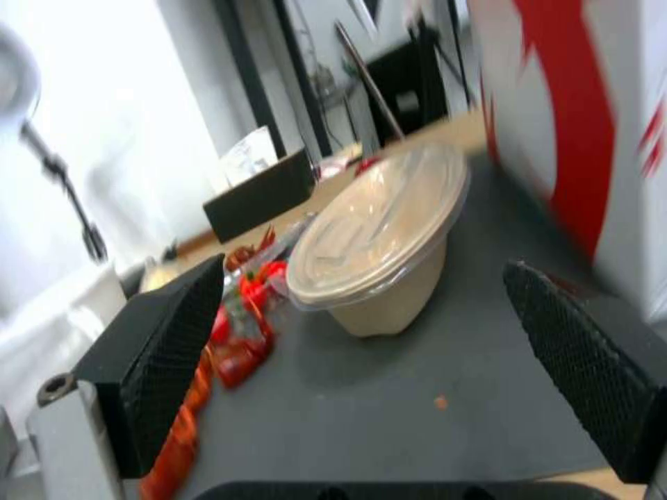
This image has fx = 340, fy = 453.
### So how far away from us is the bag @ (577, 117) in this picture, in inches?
Roughly 7.4 inches.

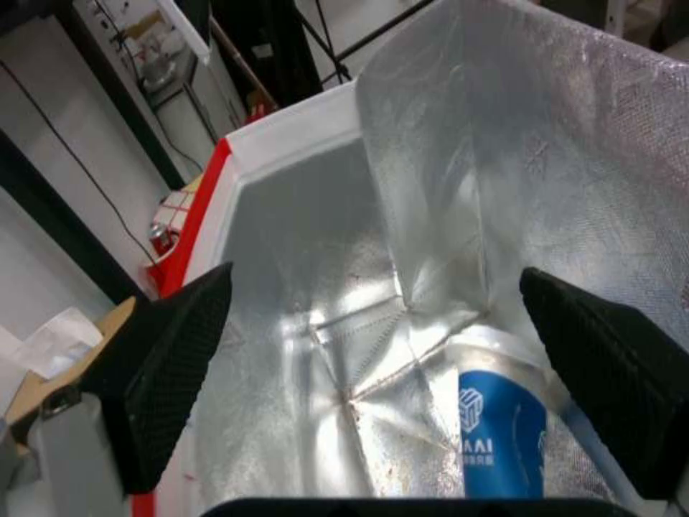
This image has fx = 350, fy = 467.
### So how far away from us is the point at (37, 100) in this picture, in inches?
Roughly 30.4 inches.

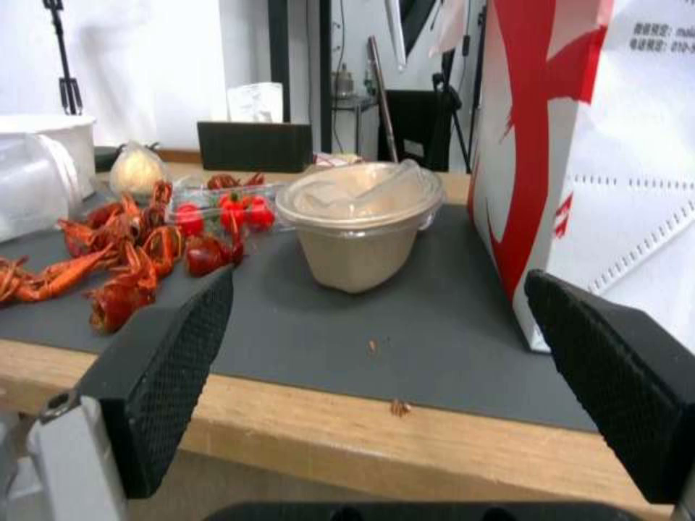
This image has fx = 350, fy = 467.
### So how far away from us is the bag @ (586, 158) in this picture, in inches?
Roughly 8.2 inches.

